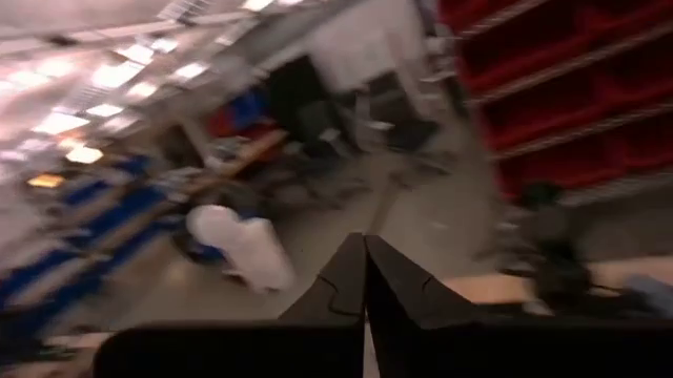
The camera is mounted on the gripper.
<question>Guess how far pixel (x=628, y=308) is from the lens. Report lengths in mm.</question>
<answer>444</answer>
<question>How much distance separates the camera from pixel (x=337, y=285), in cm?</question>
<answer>7.1</answer>
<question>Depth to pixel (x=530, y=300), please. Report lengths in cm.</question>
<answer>76.1</answer>
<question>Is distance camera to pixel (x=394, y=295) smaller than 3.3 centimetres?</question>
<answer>no</answer>
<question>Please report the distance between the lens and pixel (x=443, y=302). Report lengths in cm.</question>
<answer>6.4</answer>
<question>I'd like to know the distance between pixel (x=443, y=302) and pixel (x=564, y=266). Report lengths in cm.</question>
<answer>55.1</answer>
